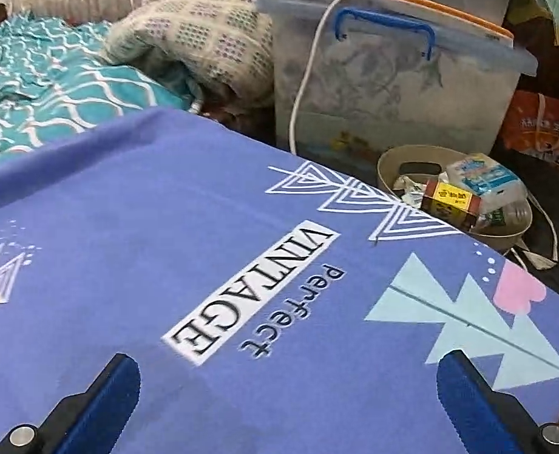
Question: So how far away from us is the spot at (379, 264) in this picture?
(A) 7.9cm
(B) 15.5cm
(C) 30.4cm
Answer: (C)

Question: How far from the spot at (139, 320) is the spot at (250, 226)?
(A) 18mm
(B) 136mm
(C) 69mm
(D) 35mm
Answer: (B)

